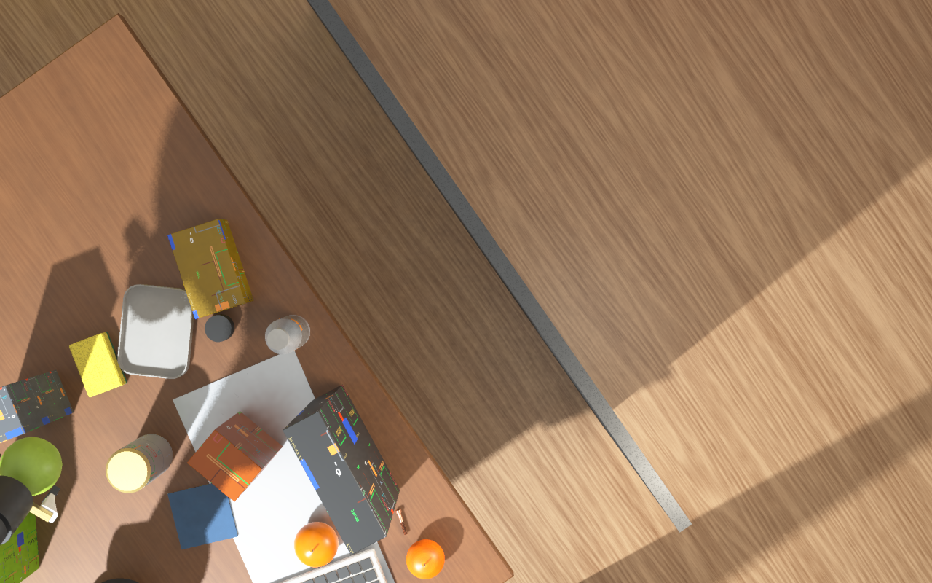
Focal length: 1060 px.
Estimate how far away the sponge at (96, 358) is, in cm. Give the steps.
Physical size ~ 8.5 cm
Edges: (88, 338), (108, 390)
Apparent size = sqrt((108 - 88)**2 + (390 - 338)**2) = 56 px
Distance = focal length * physical size / apparent size = 1060 * 8.5 / 56 = 160.9 cm
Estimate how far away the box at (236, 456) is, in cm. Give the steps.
Physical size ~ 8.8 cm
Edges: (210, 434), (258, 474)
Apparent size = sqrt((258 - 210)**2 + (474 - 434)**2) = 62 px
Distance = focal length * physical size / apparent size = 1060 * 8.8 / 62 = 150.5 cm
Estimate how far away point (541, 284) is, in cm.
230.0
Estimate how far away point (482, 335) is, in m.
2.31
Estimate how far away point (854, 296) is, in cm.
229.8
